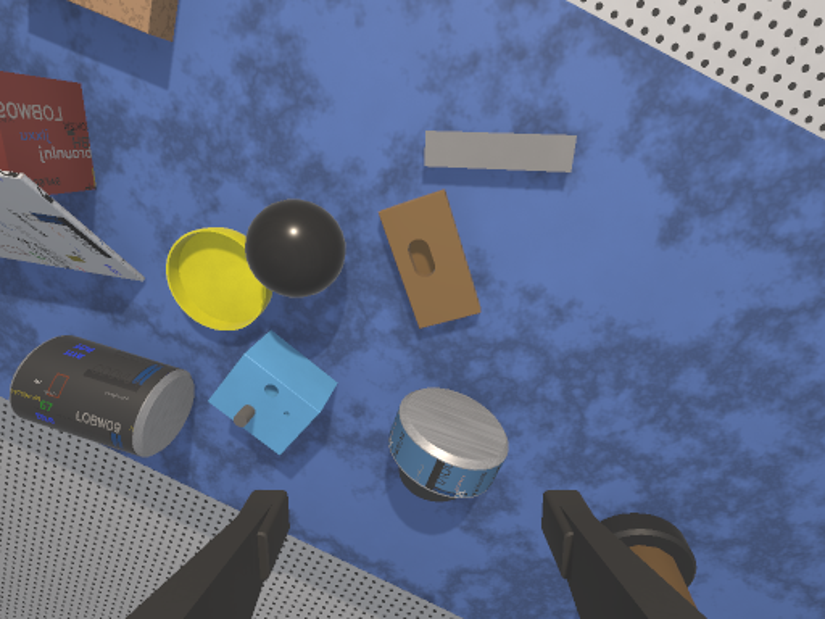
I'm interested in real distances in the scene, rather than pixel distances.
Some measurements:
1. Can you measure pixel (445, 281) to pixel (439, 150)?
About 0.089 metres
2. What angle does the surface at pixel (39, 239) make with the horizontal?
About 44 degrees
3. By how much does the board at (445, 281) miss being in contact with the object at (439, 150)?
About 0.015 metres
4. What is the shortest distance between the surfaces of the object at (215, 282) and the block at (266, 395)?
About 0.014 metres
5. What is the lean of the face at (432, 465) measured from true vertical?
About 76 degrees
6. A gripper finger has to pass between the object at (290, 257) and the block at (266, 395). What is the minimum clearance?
About 0.056 metres
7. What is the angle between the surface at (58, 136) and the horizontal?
About 90 degrees
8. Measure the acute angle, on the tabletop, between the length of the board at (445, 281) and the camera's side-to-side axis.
About 71 degrees
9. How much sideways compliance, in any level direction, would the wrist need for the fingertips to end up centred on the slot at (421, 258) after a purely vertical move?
About 0.031 metres
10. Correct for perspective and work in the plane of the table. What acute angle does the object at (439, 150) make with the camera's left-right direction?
About 2 degrees
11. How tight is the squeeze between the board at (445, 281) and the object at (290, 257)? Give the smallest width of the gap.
About 0.028 metres
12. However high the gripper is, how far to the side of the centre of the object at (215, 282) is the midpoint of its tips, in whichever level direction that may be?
About 0.185 metres
